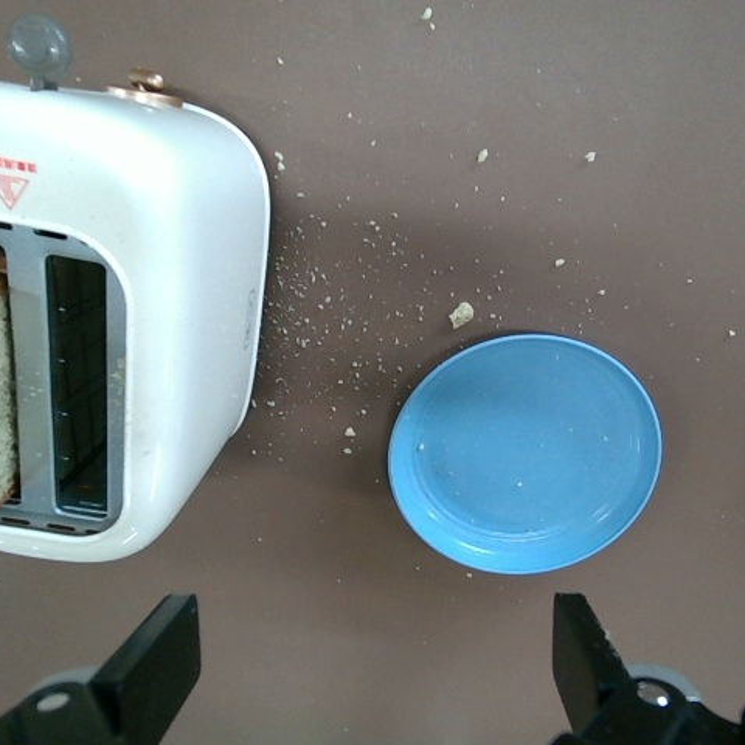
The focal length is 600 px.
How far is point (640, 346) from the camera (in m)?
0.428
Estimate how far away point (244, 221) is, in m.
0.331
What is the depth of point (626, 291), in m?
0.413
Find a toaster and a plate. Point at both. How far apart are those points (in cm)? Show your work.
Toaster: pixel (120, 200), depth ≈ 23.6 cm
Plate: pixel (526, 453), depth ≈ 45.4 cm
Difference across the image ≈ 23.7 cm
Depth difference = 45.4 - 23.6 = 21.8 cm
Straight-line distance = √(difference across the image² + depth difference²) = √(23.7² + 21.8²) = 32.2 cm
